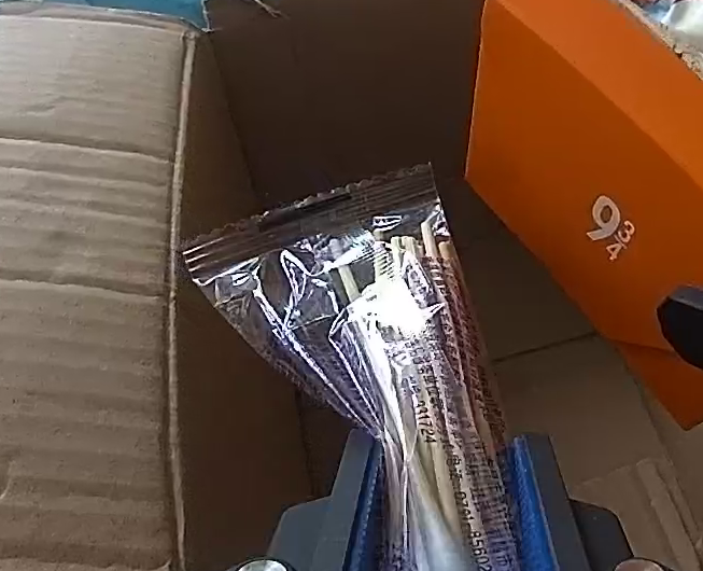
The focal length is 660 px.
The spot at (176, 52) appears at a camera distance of 21.7 centimeters.
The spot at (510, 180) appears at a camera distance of 16.2 centimeters.
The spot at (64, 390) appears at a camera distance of 12.5 centimeters.
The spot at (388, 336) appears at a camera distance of 12.5 centimeters.
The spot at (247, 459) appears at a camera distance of 17.1 centimeters.
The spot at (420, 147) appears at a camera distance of 30.8 centimeters.
